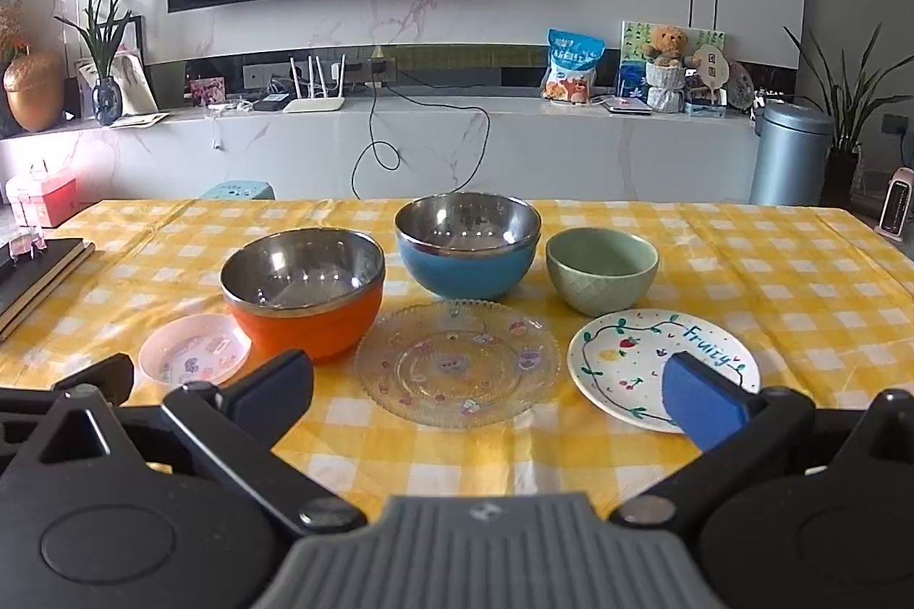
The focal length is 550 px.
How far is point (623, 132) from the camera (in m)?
1.67
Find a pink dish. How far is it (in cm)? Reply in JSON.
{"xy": [192, 351], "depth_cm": 38.7}
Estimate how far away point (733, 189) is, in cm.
173.9
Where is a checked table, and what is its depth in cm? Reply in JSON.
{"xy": [751, 246], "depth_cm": 58.4}
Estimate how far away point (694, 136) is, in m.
1.68
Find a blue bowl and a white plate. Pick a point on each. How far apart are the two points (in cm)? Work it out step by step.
Blue bowl: pixel (467, 254), depth ≈ 41.8 cm
White plate: pixel (632, 354), depth ≈ 40.2 cm
Offset across the image ≈ 14.8 cm
Depth offset = 41.8 − 40.2 = 1.6 cm
Straight-line distance = √(offset across the image² + depth offset²) = √(14.8² + 1.6²) = 14.9 cm
